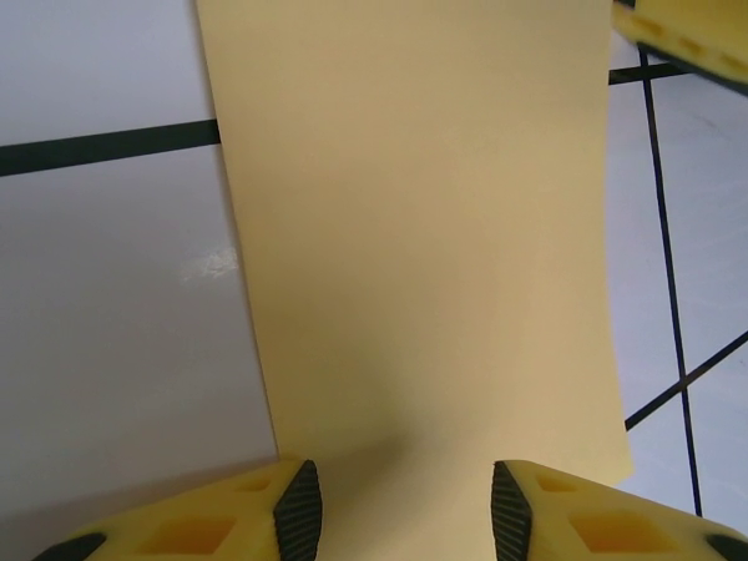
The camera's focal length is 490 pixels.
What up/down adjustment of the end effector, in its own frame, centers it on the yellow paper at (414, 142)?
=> Shift 5.6 centimeters up.
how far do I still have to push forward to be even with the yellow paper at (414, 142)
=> I'd say 3.8 centimeters.
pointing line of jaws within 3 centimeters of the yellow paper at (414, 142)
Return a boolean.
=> False
